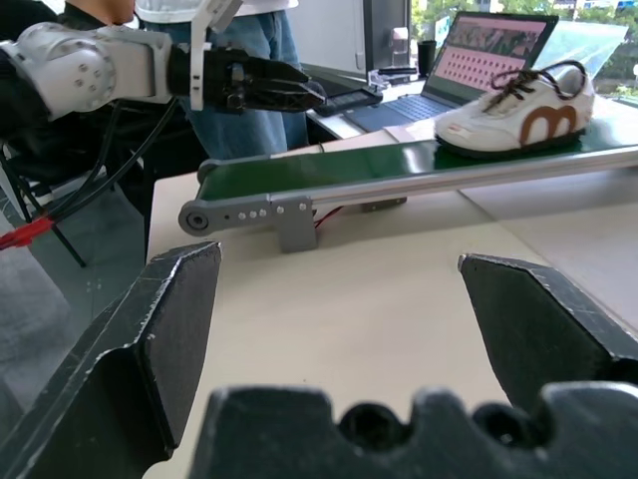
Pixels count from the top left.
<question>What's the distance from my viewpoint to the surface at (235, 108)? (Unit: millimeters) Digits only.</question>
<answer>388</answer>
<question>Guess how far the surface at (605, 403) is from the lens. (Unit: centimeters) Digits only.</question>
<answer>5.0</answer>
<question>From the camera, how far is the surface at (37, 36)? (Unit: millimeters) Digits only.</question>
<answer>299</answer>
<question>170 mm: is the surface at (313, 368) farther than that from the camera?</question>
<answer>yes</answer>
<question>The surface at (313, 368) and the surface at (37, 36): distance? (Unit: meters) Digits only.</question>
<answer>0.328</answer>
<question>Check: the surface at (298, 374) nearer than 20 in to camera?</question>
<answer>yes</answer>
